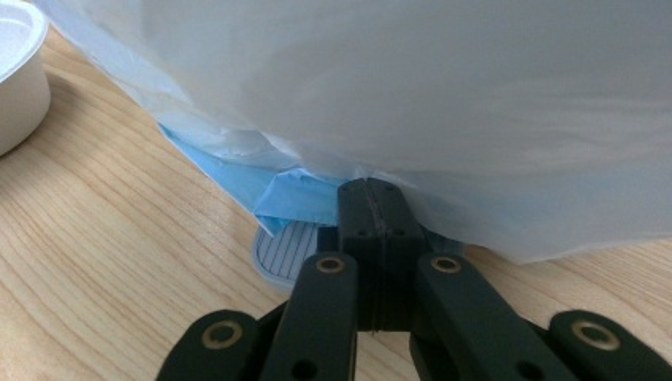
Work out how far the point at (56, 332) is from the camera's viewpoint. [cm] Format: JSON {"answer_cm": 12.7}
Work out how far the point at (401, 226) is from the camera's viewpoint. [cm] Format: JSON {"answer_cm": 8.0}
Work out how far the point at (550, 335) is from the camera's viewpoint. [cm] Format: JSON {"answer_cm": 5.6}
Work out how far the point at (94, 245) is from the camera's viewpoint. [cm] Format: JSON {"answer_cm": 14.8}
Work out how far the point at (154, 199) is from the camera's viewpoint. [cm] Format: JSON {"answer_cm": 16.1}
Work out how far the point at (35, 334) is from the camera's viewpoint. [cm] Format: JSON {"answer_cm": 12.7}
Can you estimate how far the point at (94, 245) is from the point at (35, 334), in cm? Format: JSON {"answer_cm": 3.7}
